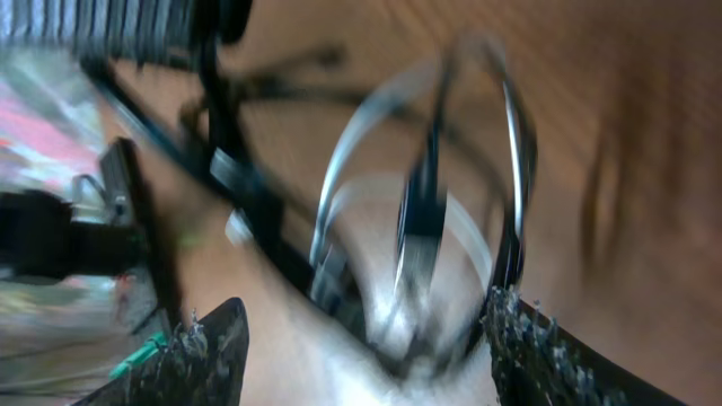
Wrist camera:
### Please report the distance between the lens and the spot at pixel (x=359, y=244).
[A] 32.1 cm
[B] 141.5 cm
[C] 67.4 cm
[A]

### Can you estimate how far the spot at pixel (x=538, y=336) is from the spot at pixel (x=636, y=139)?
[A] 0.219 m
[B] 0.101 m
[A]

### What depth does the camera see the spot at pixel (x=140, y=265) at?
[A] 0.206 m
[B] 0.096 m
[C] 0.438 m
[C]

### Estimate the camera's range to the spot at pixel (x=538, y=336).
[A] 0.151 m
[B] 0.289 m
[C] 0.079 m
[C]

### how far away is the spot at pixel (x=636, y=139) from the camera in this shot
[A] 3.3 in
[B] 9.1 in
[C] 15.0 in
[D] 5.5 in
[B]

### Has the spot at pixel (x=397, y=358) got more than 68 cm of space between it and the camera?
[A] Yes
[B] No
[B]

